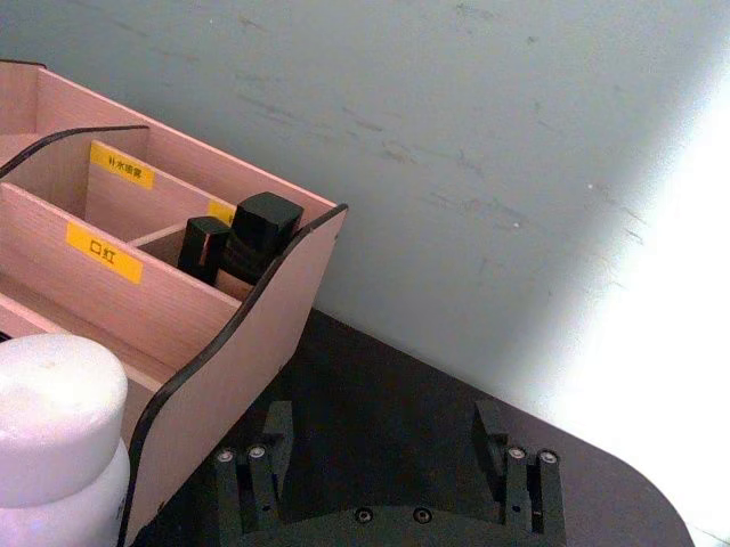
With point x=462, y=507 set to zero depth, point x=657, y=316 sits at 0.07 meters.
With point x=189, y=523 set to zero depth, point x=27, y=81 sits at 0.12 meters.
With point x=59, y=353 set to zero depth, point x=524, y=58 sits at 0.22 meters.
